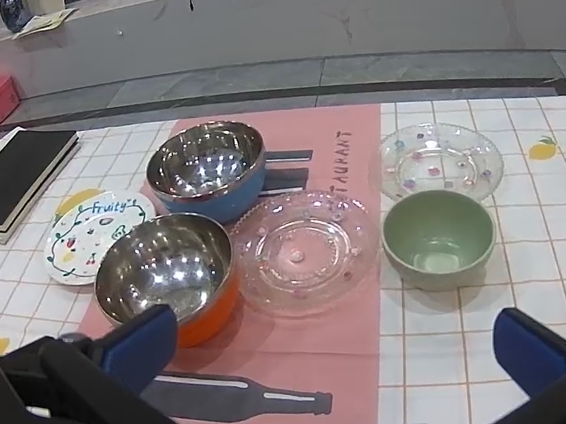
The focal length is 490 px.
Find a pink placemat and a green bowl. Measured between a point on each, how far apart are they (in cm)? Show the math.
Pink placemat: at (330, 351), depth ~ 39.7 cm
Green bowl: at (436, 232), depth ~ 45.3 cm
Difference across the image ~ 13.6 cm
Depth difference = 45.3 - 39.7 = 5.6 cm
Straight-line distance = sqrt(difference across the image**2 + depth difference**2) = sqrt(13.6**2 + 5.6**2) = 14.7 cm
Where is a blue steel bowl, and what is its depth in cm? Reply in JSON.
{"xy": [206, 170], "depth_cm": 53.1}
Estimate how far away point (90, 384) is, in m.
0.07
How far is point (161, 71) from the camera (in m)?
1.73
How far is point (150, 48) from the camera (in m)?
1.67
